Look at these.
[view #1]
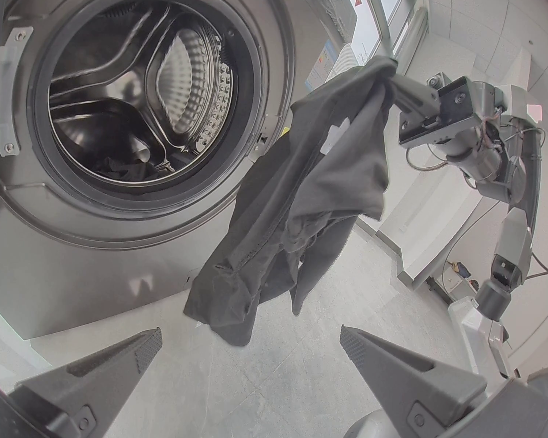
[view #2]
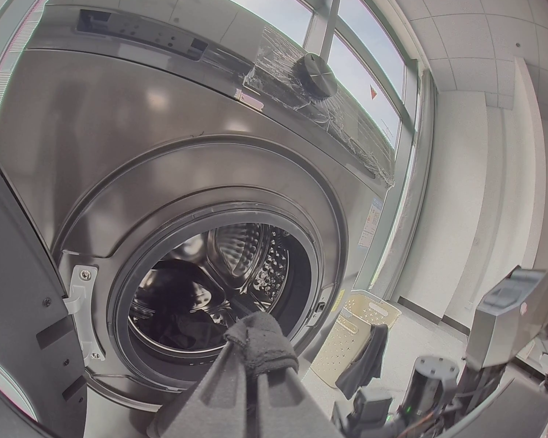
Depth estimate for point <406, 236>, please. 1.870 m
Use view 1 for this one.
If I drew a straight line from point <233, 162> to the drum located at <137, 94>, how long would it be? 0.312 m
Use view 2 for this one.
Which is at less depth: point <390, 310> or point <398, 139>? point <390, 310>
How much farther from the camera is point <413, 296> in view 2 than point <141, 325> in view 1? 1.514 m
